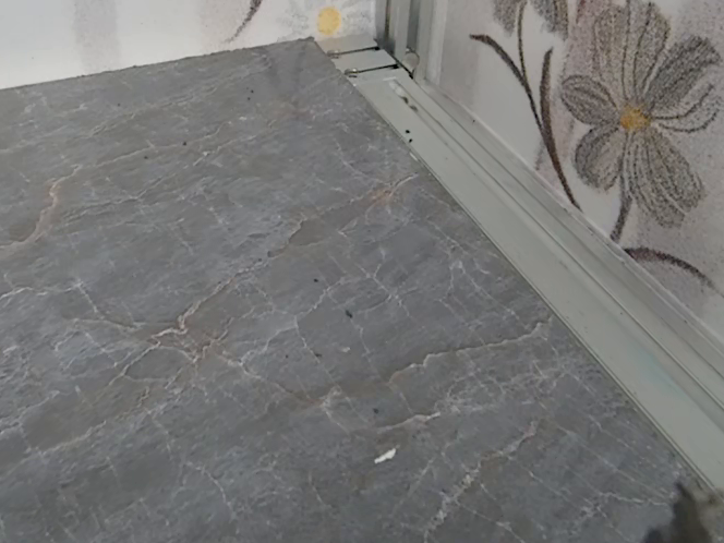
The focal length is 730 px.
Question: How far off is the surface at (46,420) from whoever took this picture? In cm, please. A rough figure will do. Answer in JSON.
Answer: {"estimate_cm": 26}

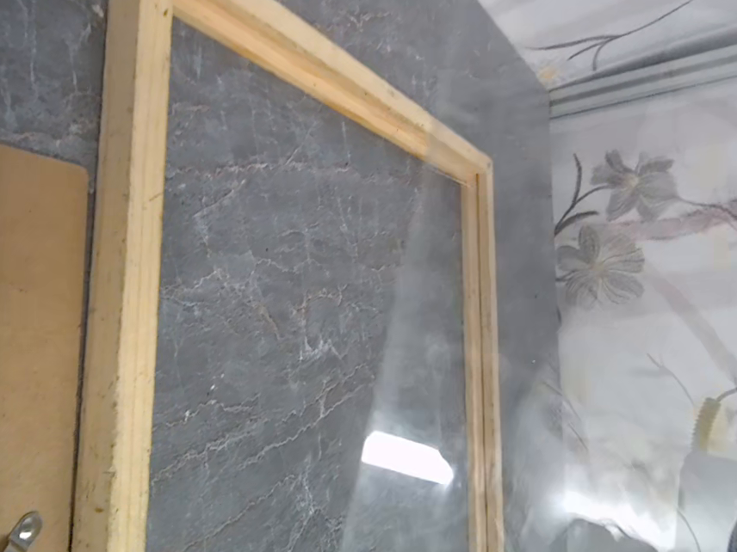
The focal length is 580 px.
Question: How far off is the brown backing panel seen at (33,321) from whoever took this picture? In cm, please. A rough figure will do. Answer in JSON.
Answer: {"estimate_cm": 17}

